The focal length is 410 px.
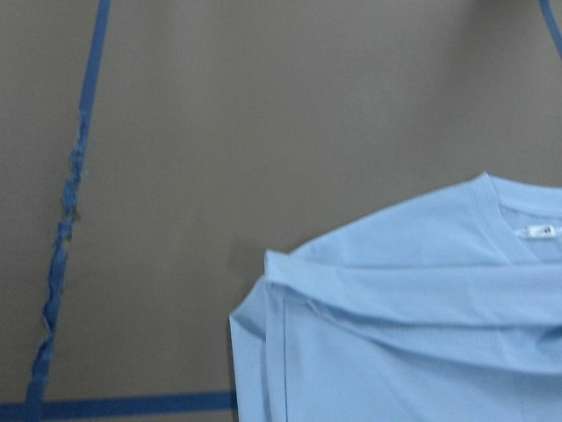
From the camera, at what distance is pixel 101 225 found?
0.868 feet

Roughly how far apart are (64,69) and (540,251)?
0.37 metres

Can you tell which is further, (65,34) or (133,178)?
(65,34)

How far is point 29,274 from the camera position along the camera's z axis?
0.25 m

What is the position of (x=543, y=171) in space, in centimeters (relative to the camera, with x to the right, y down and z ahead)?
(19.7, -3.1, 30.6)

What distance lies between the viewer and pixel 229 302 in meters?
0.25

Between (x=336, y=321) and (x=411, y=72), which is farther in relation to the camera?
(x=411, y=72)

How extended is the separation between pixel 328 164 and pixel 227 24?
0.510 ft

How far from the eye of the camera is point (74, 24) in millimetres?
333

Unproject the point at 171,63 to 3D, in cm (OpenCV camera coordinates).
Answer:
(-8.7, -11.8, 32.3)

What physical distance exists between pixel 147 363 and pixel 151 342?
0.038 feet

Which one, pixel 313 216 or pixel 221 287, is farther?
pixel 313 216

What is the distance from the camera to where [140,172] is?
0.28m

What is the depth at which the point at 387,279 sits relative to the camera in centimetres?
26.1

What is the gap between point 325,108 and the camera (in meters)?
0.32

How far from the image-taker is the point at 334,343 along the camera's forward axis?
9.50 inches

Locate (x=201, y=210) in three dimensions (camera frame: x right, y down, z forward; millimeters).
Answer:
(-54, -2, 274)

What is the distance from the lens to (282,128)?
0.30 meters

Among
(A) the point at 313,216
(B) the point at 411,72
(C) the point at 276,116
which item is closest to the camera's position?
(A) the point at 313,216

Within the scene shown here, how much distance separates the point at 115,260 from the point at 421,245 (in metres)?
0.20

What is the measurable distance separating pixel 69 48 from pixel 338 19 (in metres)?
0.22

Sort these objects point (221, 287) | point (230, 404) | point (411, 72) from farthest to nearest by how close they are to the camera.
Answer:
point (411, 72) → point (221, 287) → point (230, 404)

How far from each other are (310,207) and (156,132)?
12.4 centimetres
